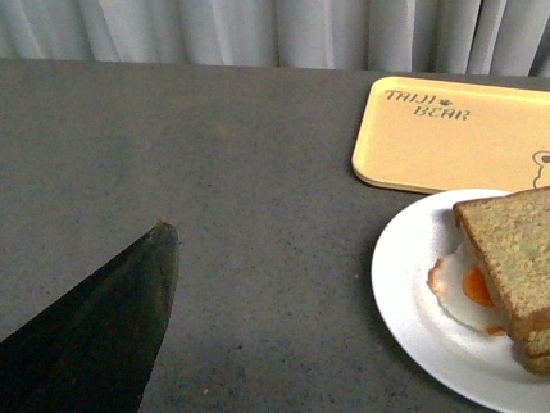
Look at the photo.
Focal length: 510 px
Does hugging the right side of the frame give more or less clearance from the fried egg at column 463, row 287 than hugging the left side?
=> Less
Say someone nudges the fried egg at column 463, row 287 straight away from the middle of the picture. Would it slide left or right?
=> Right
